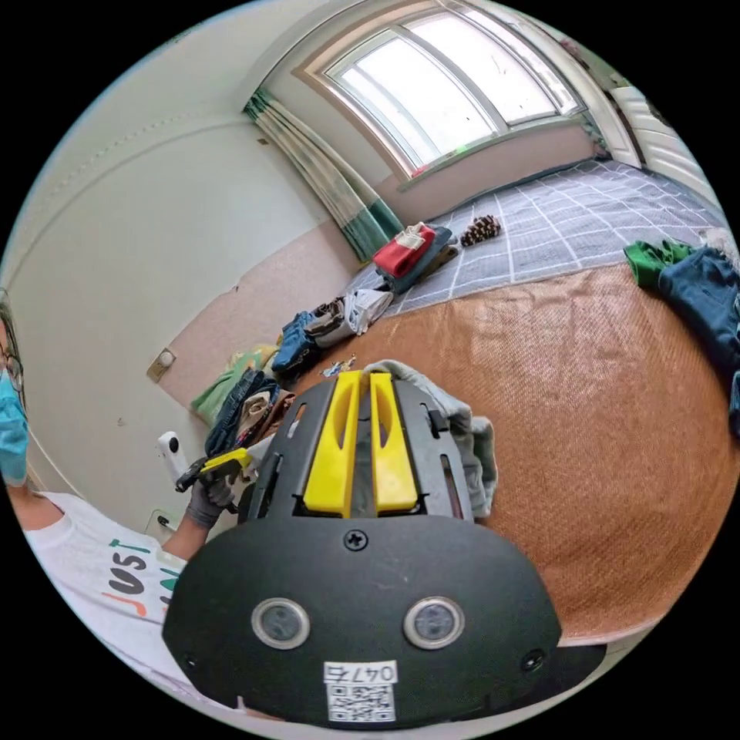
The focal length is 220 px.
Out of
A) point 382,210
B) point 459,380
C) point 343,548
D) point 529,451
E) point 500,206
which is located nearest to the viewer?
point 343,548

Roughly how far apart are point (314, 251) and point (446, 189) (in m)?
1.513

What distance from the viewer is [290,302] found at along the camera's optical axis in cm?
178.8

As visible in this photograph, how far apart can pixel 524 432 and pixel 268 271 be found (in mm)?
2038

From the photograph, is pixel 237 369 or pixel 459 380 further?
pixel 237 369

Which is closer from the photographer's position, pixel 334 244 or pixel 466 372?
pixel 466 372

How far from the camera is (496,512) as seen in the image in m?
0.265

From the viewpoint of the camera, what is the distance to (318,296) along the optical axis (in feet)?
6.538

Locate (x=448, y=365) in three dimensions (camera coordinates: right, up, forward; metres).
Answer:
(0.196, 0.032, 0.545)

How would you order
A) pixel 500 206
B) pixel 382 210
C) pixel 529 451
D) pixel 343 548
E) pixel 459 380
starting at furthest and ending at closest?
pixel 382 210 > pixel 500 206 > pixel 459 380 > pixel 529 451 > pixel 343 548

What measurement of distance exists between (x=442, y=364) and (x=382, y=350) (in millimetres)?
280

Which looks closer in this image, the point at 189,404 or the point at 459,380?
the point at 459,380

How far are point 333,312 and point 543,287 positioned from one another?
1.002 meters

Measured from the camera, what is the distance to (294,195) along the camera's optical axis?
1769 millimetres

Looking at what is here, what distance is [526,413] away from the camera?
340mm

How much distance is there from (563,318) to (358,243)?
2355mm

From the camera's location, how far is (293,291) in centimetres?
180.4

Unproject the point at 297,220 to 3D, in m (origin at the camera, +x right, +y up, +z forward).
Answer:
(-0.783, 1.615, 1.813)

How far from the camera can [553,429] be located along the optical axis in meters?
0.288

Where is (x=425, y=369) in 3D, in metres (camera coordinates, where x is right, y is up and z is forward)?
(0.144, 0.023, 0.591)

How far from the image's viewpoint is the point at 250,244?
59.28 inches

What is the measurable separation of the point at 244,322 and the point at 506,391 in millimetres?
1757

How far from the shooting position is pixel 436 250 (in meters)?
0.926
